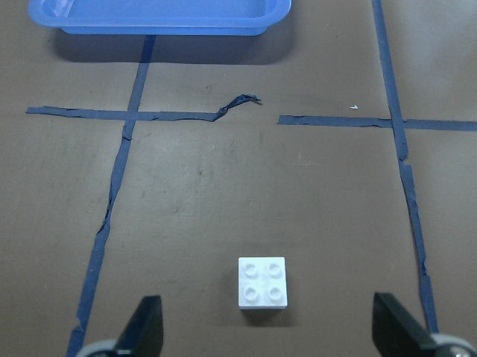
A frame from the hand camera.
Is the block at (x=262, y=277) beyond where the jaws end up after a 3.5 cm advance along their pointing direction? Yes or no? Yes.
